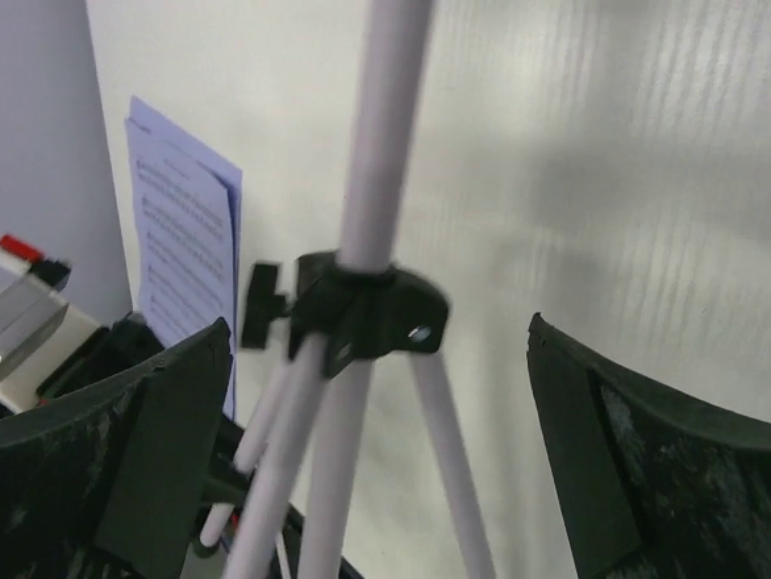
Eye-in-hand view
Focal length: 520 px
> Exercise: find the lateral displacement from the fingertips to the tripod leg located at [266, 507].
left by 1.4 inches
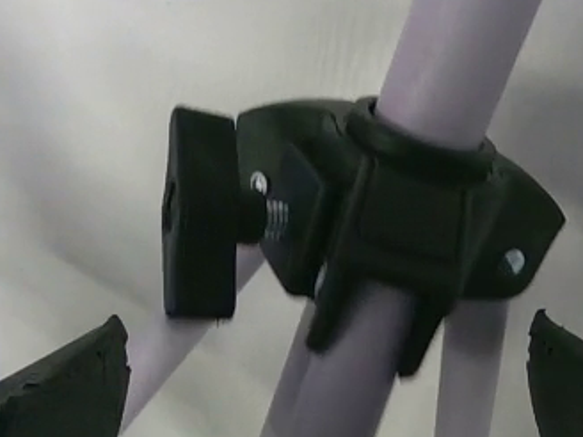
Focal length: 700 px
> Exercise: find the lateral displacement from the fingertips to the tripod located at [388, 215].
right by 0.4 inches
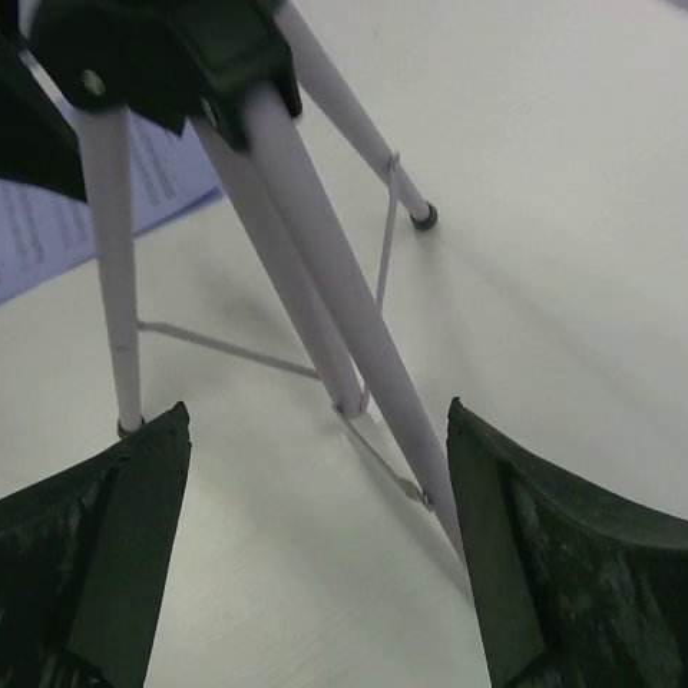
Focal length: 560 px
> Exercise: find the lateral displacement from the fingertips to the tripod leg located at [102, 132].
left by 2.4 inches
